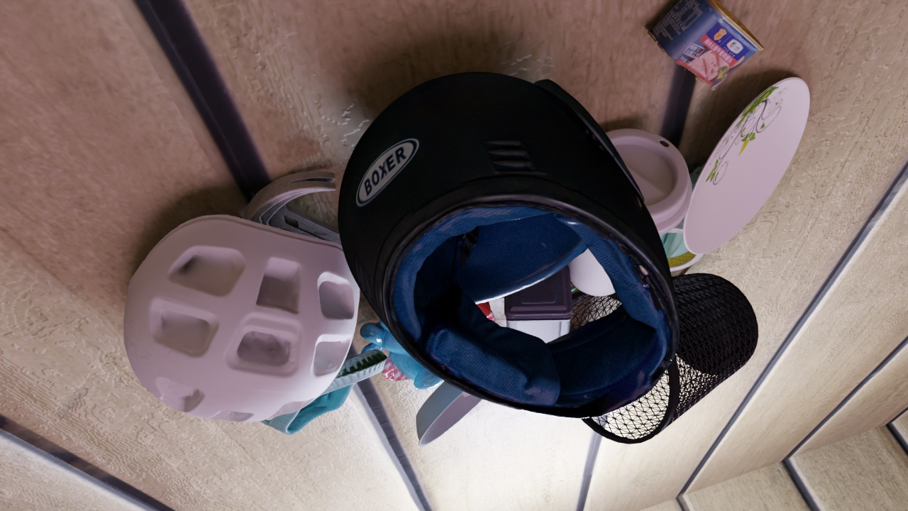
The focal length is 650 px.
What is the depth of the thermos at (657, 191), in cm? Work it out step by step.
Edge pixels: (647, 131), (599, 296)
Real size parallel to the image plane ≈ 20.3 cm
Size in the image = sqrt((647 - 599)^2 + (296 - 131)^2) = 172 px
Depth = focal length * real size / size in the image = 650 * 20.3 / 172 = 76.7 cm
